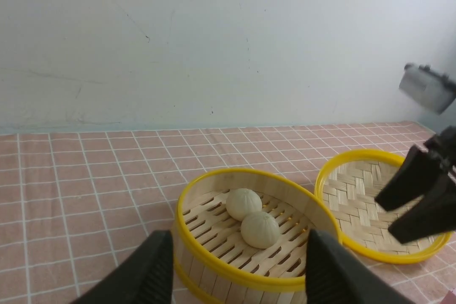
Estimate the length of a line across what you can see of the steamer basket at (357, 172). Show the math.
True size ≈ 20.6 cm
Edge pixels: (343, 153), (411, 262)
Size in pixels = sqrt((411 - 343)^2 + (262 - 153)^2) = 128 px
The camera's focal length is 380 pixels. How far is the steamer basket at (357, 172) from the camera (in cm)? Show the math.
Distance = focal length * true size / size in pixels = 380 * 20.6 / 128 = 61.2 cm
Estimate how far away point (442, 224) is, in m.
0.320
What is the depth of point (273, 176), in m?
0.593
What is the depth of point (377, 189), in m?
0.665
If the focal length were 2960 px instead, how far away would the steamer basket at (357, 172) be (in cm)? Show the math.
Distance = focal length * true size / size in pixels = 2960 * 20.6 / 128 = 476.4 cm
